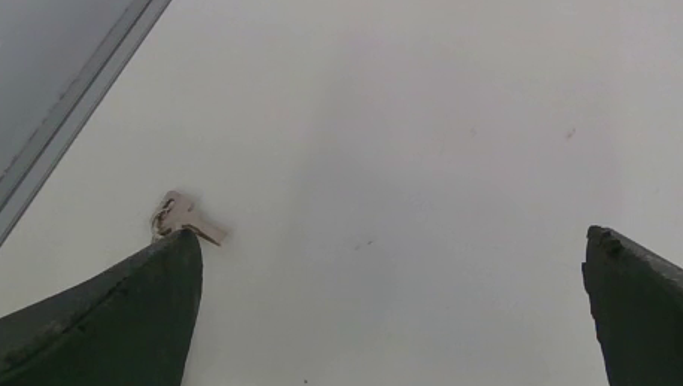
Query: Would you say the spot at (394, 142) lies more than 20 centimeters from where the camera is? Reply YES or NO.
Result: YES
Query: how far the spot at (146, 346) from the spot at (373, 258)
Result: about 16.9 centimeters
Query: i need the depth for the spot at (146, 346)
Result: about 12.0 centimeters
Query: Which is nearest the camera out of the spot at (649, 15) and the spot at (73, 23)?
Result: the spot at (649, 15)
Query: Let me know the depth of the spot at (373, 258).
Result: about 28.2 centimeters
